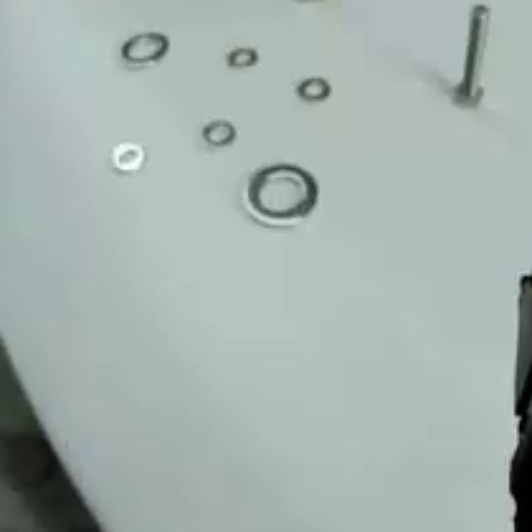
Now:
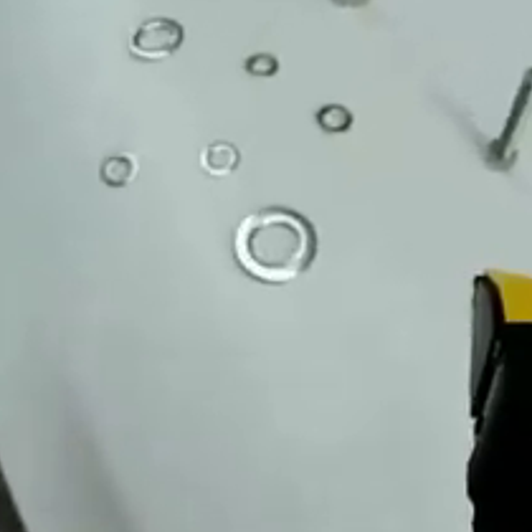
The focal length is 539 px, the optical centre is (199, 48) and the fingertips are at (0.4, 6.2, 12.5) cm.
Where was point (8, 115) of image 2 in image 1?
[17, 130]
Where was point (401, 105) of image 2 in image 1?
[373, 72]
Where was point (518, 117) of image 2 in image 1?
[475, 53]
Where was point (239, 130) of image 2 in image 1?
[230, 111]
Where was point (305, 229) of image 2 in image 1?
[305, 180]
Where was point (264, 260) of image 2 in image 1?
[272, 210]
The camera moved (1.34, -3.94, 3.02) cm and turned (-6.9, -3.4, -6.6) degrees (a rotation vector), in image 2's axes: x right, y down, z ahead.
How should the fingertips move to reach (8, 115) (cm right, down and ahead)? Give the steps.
In image 1: (17, 130)
Lens distortion: small
Corrected for the turn = (17, 130) rotated by (6.9, 3.4, 6.6) degrees = (49, 45)
Disparity in y = 45 - 115 = -70 px
Pixels from centre = 45 - 48 = -3 px
Depth = (focal length · move down - pixels from centre · move ahead) / disparity = (539 · (-3.94) - (-3) · 3.02) / (-70) = (-2123.66 - (-9.06)) / (-70) = -2114.6 / (-70) = 30.2 cm
Right of the camera ≈ -11.2 cm
Down from the camera ≈ 3.9 cm
Offset = (right, down, depth) - fingertips = (-11.2, 3.9, 30.2) - (0.4, 6.2, 12.5) = (-11.6, -2.3, 17.7) cm
Is that point where the fingertips would close? no
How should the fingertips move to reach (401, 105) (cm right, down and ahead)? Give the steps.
In image 1: (373, 72)
Lens distortion: large, but it has little effect on this depth
Corrected for the turn = (373, 72) rotated by (6.9, 3.4, 6.6) degrees = (409, 29)
Disparity in y = 29 - 105 = -76 px
Pixels from centre = 29 - 48 = -19 px
Depth = (focal length · move down - pixels from centre · move ahead) / disparity = (539 · (-3.94) - (-19) · 3.02) / (-76) = (-2123.66 - (-57.38)) / (-76) = -2066.28 / (-76) = 27.2 cm
Right of the camera ≈ 10.7 cm
Down from the camera ≈ 3.0 cm
Offset = (right, down, depth) - fingertips = (10.7, 3.0, 27.2) - (0.4, 6.2, 12.5) = (10.3, -3.2, 14.7) cm
Is that point where the fingertips would close? no
